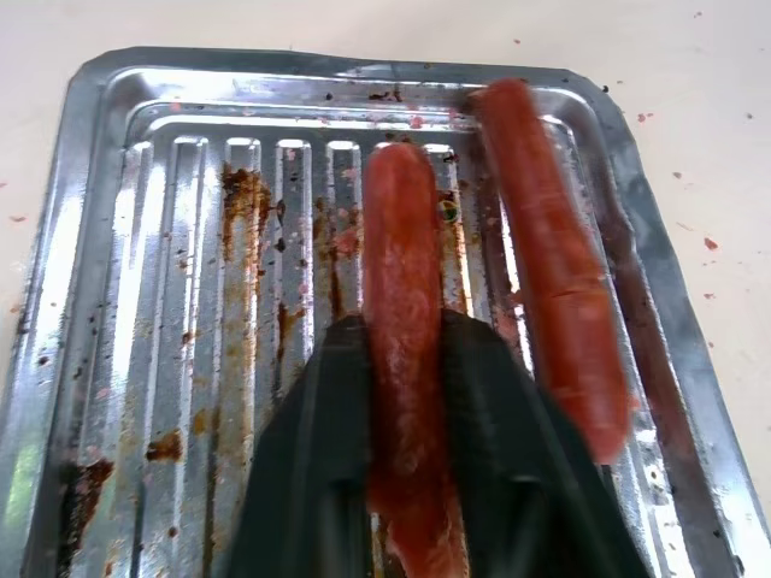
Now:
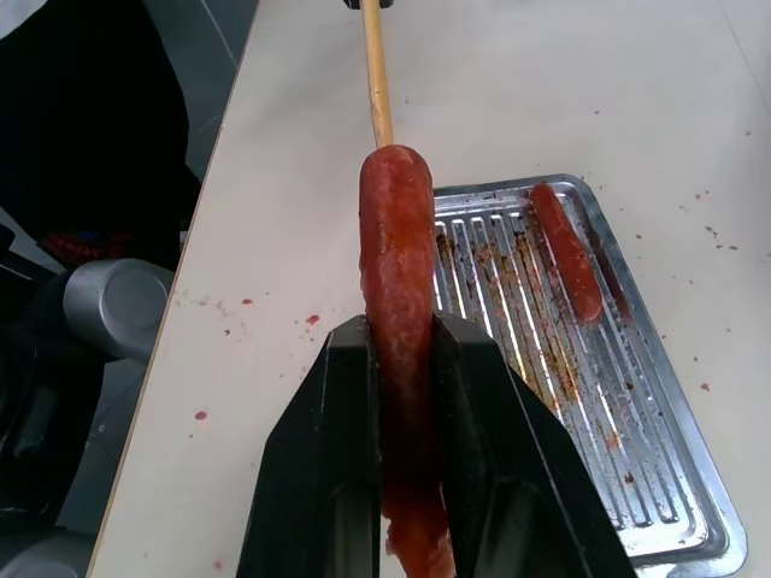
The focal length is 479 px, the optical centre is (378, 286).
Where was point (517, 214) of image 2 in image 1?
[443, 150]
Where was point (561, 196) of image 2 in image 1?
[552, 124]
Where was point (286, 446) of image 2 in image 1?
on the gripper
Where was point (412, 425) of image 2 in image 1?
moved
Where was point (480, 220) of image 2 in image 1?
[349, 151]
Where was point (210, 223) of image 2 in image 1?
out of view
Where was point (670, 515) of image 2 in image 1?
out of view
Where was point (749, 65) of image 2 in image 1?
out of view
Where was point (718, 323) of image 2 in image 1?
out of view
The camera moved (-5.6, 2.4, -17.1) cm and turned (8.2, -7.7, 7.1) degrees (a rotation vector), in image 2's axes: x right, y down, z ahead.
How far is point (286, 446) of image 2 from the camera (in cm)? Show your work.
In image 1: it moves with the camera, so can't triangulate
Depth by eye ≈ 6.3 cm
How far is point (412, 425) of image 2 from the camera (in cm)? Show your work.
In image 1: it moved, so can't triangulate
Depth by eye ≈ 8.3 cm
